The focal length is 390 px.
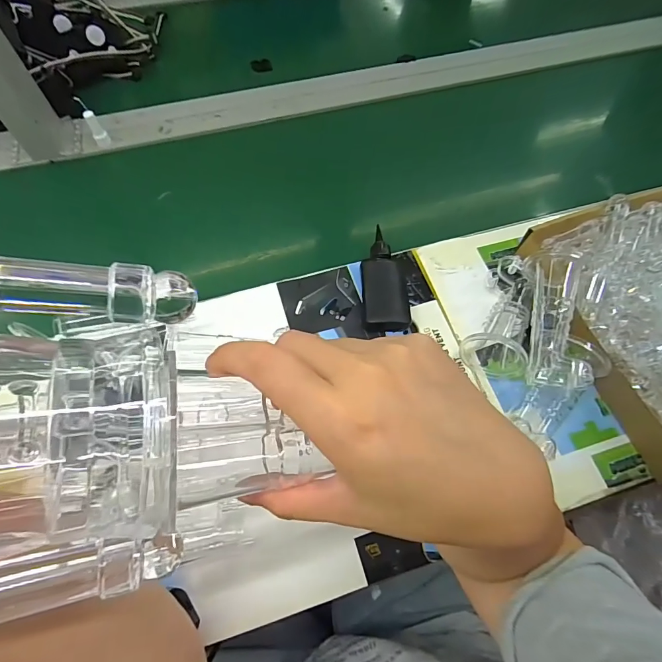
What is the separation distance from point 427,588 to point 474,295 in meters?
0.368

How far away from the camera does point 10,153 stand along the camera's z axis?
1.954 feet

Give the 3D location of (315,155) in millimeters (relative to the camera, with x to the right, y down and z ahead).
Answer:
(-27, -301, 673)

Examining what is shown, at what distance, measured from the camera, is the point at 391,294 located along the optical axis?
0.476 metres

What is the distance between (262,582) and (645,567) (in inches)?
24.32

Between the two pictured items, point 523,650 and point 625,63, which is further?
point 625,63

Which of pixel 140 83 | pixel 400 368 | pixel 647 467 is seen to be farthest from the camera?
pixel 140 83

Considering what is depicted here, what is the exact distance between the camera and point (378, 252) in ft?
1.623

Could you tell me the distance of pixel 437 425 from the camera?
0.158 meters

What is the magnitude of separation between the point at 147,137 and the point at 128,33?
255 millimetres

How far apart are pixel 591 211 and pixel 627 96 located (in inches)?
24.61

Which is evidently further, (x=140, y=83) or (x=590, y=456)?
(x=140, y=83)

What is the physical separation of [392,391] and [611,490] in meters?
0.381

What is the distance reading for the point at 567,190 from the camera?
1.048 meters

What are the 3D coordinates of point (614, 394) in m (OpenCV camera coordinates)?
(0.306, 0.069, 0.424)

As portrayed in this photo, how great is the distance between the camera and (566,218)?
49.5 centimetres

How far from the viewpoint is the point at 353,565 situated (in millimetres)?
364

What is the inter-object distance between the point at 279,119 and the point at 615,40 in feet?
2.165

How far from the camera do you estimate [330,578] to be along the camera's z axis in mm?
364

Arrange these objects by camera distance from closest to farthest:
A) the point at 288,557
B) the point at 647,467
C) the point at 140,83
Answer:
the point at 288,557 < the point at 647,467 < the point at 140,83

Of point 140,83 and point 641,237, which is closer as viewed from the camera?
point 641,237

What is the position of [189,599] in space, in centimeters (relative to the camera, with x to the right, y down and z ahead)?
(-12.6, 23.9, 34.9)

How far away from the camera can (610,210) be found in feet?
1.557
